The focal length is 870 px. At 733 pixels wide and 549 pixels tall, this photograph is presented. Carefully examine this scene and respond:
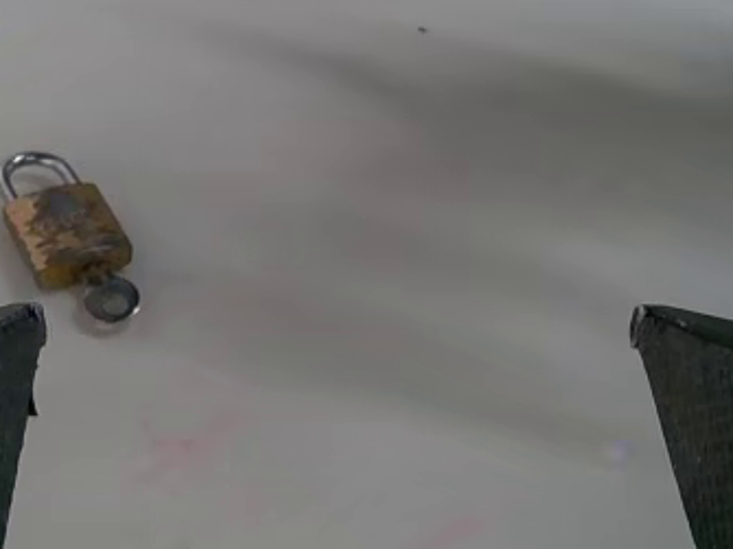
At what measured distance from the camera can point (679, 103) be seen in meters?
0.298

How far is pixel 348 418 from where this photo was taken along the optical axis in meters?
0.177

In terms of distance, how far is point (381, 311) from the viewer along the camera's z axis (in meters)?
0.198

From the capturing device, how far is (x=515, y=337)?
202 millimetres

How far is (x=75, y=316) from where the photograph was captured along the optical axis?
176 mm

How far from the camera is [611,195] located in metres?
0.250

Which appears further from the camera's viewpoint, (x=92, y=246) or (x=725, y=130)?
(x=725, y=130)

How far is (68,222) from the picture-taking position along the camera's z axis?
7.32 inches

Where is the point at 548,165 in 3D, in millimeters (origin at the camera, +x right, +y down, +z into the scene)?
(51, -31, 254)

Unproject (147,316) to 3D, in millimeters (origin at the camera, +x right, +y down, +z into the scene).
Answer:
(-47, 9, 181)

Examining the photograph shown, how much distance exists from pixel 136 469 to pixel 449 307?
3.25 inches

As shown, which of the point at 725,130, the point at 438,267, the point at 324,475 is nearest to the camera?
the point at 324,475

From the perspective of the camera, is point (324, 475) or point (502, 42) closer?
point (324, 475)

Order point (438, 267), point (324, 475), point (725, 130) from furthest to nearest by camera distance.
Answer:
point (725, 130) → point (438, 267) → point (324, 475)

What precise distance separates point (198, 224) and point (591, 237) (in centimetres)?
10.4

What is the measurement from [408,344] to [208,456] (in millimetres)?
53

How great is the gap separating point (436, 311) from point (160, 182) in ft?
0.239

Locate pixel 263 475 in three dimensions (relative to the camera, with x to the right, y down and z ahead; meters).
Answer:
(-0.020, 0.038, 0.163)

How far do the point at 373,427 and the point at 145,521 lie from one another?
0.051m

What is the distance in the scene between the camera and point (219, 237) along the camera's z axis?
20.1 cm

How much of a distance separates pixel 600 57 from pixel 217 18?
13.2 centimetres

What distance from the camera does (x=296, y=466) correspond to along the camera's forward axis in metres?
0.166
